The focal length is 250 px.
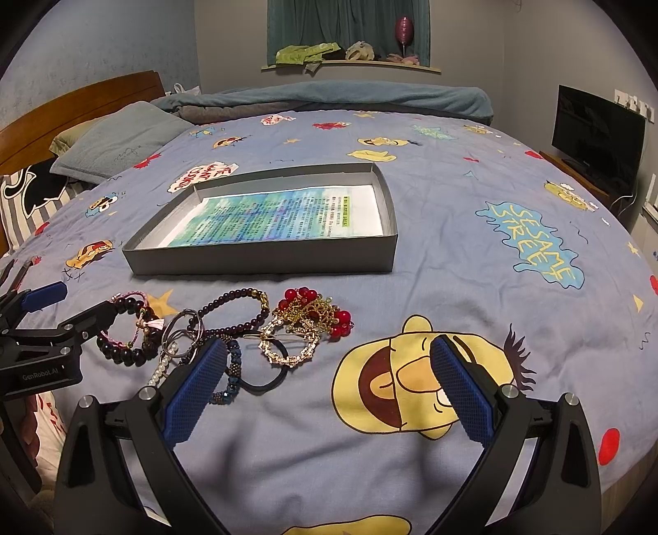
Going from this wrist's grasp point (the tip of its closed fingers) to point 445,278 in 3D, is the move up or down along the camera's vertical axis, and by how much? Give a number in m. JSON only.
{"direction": "up", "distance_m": 0.030}

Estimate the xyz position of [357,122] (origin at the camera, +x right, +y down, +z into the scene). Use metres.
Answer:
(0.113, -0.525, 0.785)

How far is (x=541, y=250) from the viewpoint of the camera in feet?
0.74

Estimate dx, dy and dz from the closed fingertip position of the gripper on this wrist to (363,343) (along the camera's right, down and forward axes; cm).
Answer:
(2.5, 1.3, 3.6)

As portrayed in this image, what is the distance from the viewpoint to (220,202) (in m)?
0.37

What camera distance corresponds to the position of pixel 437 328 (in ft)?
0.54

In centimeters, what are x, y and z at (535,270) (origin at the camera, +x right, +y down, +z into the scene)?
(22.8, 0.0, 20.6)

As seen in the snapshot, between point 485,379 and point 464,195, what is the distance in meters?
0.33

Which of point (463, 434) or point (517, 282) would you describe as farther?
point (517, 282)

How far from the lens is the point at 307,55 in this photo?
160.4 centimetres

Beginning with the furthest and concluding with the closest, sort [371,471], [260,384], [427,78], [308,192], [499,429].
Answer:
[427,78], [308,192], [260,384], [371,471], [499,429]

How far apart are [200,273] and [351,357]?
0.541ft

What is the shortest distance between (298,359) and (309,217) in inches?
7.07

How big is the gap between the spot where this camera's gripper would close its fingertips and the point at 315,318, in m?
0.05

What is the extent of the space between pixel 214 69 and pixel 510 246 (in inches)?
107.75

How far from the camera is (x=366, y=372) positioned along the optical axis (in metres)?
0.15

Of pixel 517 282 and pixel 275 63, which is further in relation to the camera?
pixel 275 63

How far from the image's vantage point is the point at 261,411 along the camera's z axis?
142mm

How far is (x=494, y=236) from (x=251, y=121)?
3.407ft

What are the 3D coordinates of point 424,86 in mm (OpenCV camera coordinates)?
(495, -918, 947)

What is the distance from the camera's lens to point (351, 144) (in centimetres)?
55.0

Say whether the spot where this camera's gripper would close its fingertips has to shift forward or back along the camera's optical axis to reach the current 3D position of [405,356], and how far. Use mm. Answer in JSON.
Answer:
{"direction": "forward", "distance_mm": 27}

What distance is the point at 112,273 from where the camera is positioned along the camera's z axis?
25.1cm

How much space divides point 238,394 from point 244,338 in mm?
43

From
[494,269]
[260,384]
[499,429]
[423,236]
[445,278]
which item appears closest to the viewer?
[499,429]

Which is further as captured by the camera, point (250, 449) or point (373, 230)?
point (373, 230)

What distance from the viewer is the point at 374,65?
1675 millimetres
